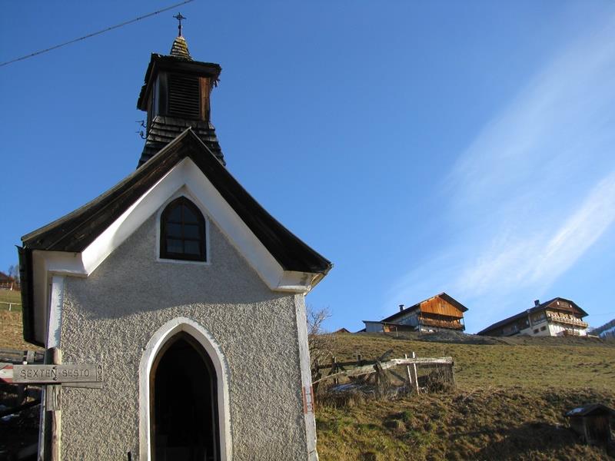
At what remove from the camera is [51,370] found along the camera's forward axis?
8.26m

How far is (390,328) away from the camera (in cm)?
7225

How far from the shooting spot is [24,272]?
9.88m

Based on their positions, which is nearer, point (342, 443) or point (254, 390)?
point (254, 390)

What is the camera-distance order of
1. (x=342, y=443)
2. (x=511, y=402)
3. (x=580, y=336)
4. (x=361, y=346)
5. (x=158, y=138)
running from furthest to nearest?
(x=580, y=336) > (x=361, y=346) > (x=511, y=402) > (x=342, y=443) > (x=158, y=138)

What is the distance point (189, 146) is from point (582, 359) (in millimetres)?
39743

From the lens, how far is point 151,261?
10.2 m

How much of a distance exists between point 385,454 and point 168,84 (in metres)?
10.3

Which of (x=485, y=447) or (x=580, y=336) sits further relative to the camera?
(x=580, y=336)

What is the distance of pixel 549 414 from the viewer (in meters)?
18.9

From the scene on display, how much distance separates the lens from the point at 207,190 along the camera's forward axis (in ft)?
36.4

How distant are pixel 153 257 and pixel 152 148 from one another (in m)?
3.09

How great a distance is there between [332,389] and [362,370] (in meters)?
1.53

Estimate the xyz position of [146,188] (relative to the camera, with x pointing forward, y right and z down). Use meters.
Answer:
(10.52, -2.68, -0.70)

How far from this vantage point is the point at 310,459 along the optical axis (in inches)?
377

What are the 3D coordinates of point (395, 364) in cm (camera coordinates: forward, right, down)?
(2234, 310, 473)

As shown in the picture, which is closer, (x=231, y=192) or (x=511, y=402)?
(x=231, y=192)

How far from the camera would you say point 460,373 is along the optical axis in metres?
30.8

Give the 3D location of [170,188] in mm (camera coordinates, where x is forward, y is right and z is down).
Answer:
(10922, -2365, -722)

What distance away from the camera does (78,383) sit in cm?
847

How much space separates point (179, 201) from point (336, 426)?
9191 mm

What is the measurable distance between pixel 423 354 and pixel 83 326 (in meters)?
33.8

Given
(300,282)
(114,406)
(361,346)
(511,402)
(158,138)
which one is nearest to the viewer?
(114,406)
